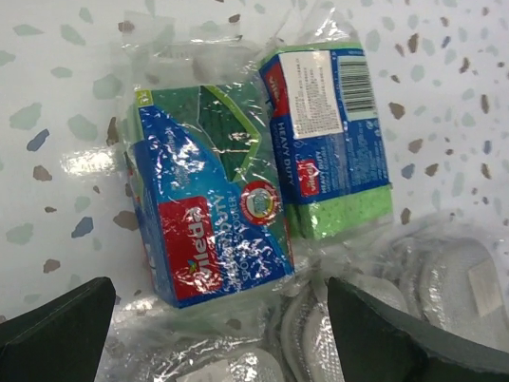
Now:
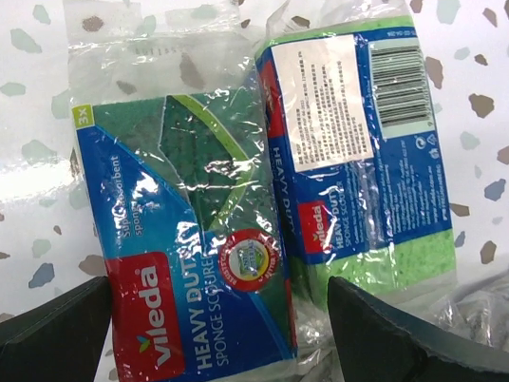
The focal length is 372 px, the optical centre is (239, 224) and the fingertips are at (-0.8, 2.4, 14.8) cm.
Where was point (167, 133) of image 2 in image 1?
[202, 112]
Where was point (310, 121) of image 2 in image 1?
[303, 105]
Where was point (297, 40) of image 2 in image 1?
[295, 51]
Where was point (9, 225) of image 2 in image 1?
[56, 184]
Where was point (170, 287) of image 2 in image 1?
[209, 222]
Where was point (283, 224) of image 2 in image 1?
[281, 179]
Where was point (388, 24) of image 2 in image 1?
[348, 46]
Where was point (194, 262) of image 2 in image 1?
[224, 204]
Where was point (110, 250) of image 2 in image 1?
[167, 195]
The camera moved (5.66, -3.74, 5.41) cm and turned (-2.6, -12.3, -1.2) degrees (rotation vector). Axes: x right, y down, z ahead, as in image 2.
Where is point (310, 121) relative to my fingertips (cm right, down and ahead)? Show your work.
Same point in image 1: (303, 105)
Lens distortion: small
Corrected for the turn = (303, 105) rotated by (2.6, 12.3, 1.2) degrees = (395, 80)
Disparity in x = 395 - 310 = 85 px
Pixels from centre = 395 - 239 = 156 px
Depth = (focal length * move right - pixels from centre * move ahead) / disparity = (372 * 5.66 - 156 * 5.41) / 85 = (2105.52 - 843.96) / 85 = 1261.56 / 85 = 14.8 cm
Right of the camera = (x - centre x) * depth / focal length = (310 - 239) * 14.8 / 372 = 2.8 cm
Down from the camera = (y - centre y) * depth / focal length = (121 - 224) * 14.8 / 372 = -4.1 cm
From the fingertips = (right, down, depth) - fingertips = (2.8, -4.1, 14.8) - (-0.8, 2.4, 14.8) = (3.6, -6.5, 0.0) cm
Between the fingers? no
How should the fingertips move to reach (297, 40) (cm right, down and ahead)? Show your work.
Same point in image 1: (295, 51)
Lens distortion: small
Corrected for the turn = (295, 51) rotated by (2.6, 12.3, 1.2) degrees = (387, 21)
Disparity in x = 387 - 297 = 90 px
Pixels from centre = 387 - 239 = 148 px
Depth = (focal length * move right - pixels from centre * move ahead) / disparity = (372 * 5.66 - 148 * 5.41) / 90 = (2105.52 - 800.68) / 90 = 1304.84 / 90 = 14.5 cm
Right of the camera = (x - centre x) * depth / focal length = (297 - 239) * 14.5 / 372 = 2.3 cm
Down from the camera = (y - centre y) * depth / focal length = (40 - 224) * 14.5 / 372 = -7.2 cm
From the fingertips = (right, down, depth) - fingertips = (2.3, -7.2, 14.5) - (-0.8, 2.4, 14.8) = (3.1, -9.6, -0.3) cm
Between the fingers? no
